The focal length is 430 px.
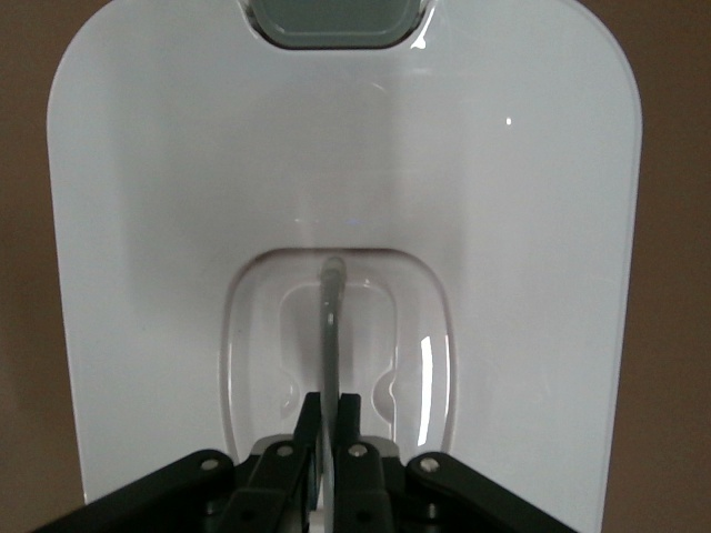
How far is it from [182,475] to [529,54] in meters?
0.174

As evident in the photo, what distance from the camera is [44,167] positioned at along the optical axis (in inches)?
7.47

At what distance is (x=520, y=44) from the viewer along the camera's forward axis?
15.5 cm

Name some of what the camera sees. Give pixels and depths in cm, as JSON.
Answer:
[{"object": "thin grey handle", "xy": [329, 321], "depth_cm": 16.9}]

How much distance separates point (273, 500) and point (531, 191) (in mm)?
138

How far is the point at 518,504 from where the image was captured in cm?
9.5

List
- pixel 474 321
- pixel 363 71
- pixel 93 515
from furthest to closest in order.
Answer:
pixel 474 321 > pixel 363 71 > pixel 93 515

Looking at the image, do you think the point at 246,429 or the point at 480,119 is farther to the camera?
the point at 246,429

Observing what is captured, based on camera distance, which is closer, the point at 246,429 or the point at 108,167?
the point at 108,167

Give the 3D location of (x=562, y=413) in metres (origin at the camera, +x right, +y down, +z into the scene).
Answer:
(0.088, 0.061, 0.185)

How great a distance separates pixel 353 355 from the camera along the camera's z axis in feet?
0.584

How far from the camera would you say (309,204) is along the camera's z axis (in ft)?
0.547

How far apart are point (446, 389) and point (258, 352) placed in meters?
0.081

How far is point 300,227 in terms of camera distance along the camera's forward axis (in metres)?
0.170

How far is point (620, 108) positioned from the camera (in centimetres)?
16.0

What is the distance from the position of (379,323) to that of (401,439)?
0.055m

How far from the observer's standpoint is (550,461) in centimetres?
19.0

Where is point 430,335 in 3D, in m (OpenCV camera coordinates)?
(0.030, 0.027, 0.178)
